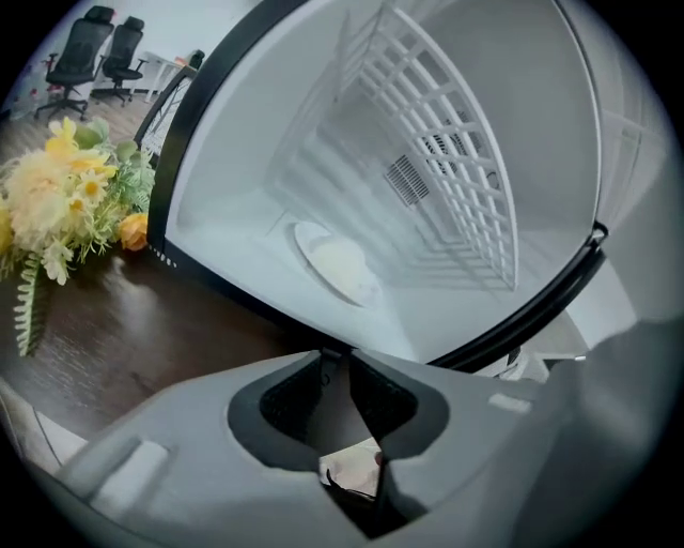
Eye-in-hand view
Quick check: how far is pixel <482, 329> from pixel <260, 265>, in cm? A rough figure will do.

Approx. 32 cm.

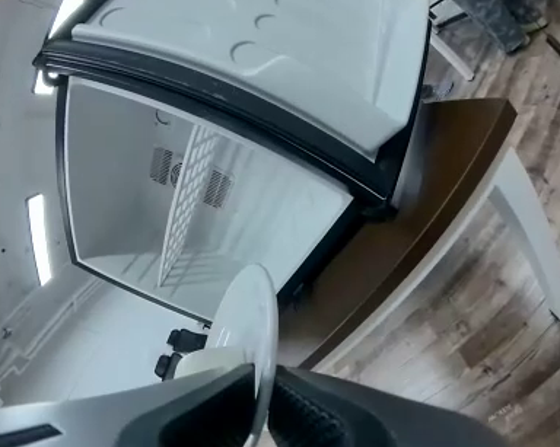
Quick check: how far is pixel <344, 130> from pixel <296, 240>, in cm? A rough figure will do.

Approx. 21 cm.

